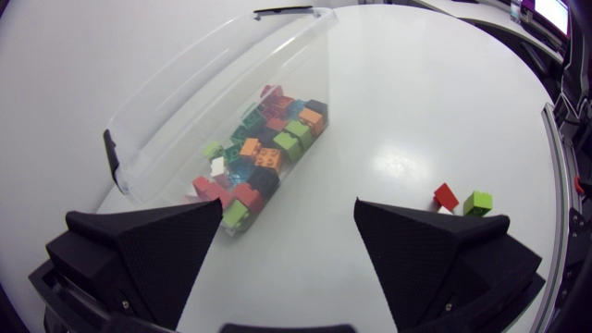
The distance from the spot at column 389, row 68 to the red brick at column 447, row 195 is 308 mm.
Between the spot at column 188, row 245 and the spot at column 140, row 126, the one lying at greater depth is the spot at column 140, row 126.
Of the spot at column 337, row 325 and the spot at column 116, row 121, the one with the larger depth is the spot at column 116, row 121.
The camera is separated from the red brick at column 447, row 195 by 183 mm.
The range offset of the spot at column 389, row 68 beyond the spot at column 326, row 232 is 154 mm.
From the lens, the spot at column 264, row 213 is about 270 mm away.
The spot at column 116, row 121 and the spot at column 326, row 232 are 303 mm apart.
